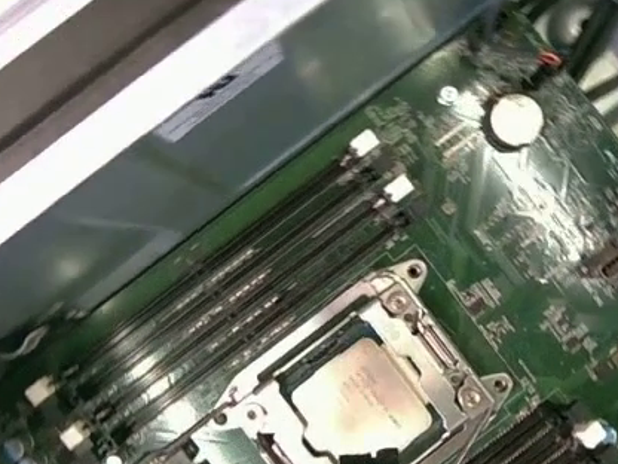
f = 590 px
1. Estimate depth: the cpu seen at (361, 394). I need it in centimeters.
about 21.8 centimeters
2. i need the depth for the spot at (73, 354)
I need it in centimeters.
about 22.7 centimeters
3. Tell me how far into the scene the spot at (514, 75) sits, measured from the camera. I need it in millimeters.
about 229 millimeters
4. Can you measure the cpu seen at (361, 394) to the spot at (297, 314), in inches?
about 1.5 inches
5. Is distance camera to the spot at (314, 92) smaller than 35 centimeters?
yes
